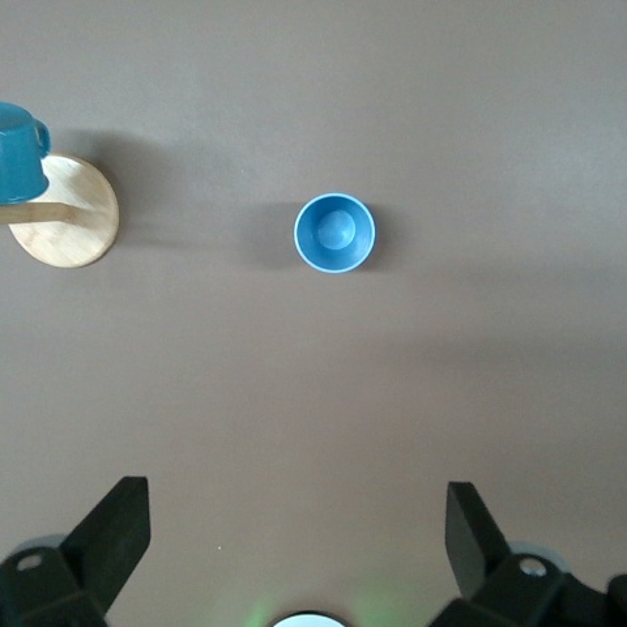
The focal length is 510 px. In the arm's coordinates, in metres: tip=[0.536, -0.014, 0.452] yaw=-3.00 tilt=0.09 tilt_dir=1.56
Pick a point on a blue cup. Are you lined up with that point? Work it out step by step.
Blue cup: pixel (0, 144)
Going straight down, the gripper lands at: (327, 303)
Gap right in the image ≈ -0.270 m
Gap up in the image ≈ 0.165 m
Image right, in the arm's axes = (cos(yaw), sin(yaw)) = (cos(-3.00), sin(-3.00)) = (-0.990, -0.141)
Image up, in the arm's axes = (-sin(yaw), cos(yaw)) = (0.141, -0.990)
Move = gap right × image right + gap up × image up = -0.270 × (-0.990, -0.141) + 0.165 × (0.141, -0.990) = (0.291, -0.125) m
Target = tip + move = (0.536, -0.014) + (0.291, -0.125) = (0.827, -0.139) m
Distance to move = √(0.291² + (-0.125)²) = 0.317 m
Lined up (within 0.02 m)? 0.317 ≥ 0.02, so no
